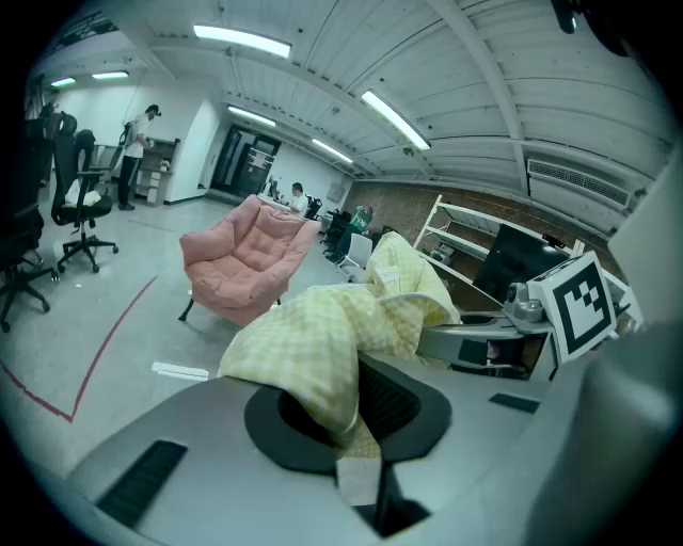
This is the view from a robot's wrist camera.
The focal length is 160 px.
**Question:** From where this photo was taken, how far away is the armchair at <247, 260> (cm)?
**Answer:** ~102.4 cm

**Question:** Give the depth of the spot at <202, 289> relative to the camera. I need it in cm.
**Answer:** ~67.9 cm

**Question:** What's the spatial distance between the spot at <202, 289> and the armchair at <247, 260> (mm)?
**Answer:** ~390 mm

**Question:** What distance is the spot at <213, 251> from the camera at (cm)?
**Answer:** ~81.2 cm

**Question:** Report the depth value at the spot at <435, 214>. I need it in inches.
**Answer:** ~110.8 in

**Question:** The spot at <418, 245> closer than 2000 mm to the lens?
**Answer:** Nope

